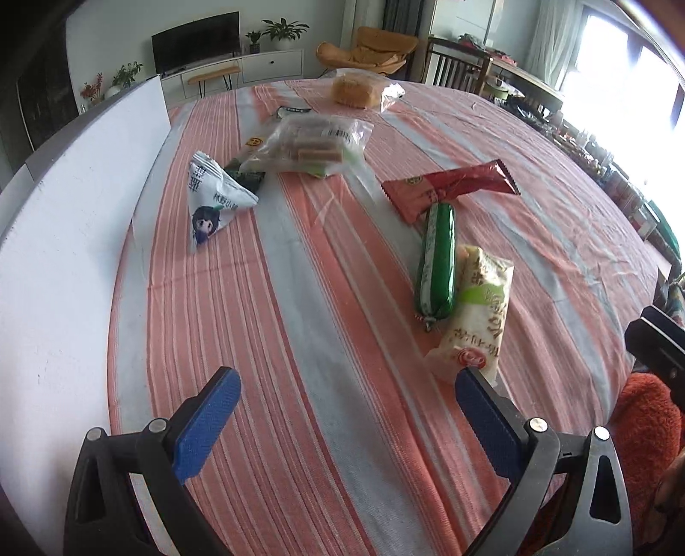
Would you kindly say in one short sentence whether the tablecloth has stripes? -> Yes, the tablecloth is striped.
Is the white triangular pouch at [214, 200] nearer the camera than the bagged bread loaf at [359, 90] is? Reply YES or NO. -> YES.
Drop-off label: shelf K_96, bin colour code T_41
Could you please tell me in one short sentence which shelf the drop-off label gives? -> The label gives shelf K_96.
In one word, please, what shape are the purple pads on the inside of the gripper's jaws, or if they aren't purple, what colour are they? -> Blue
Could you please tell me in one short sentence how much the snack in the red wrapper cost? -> I'm sorry, but the photo doesn't show what it cost.
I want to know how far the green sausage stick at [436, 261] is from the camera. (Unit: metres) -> 0.14
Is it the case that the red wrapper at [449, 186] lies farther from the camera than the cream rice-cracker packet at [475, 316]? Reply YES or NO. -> YES.
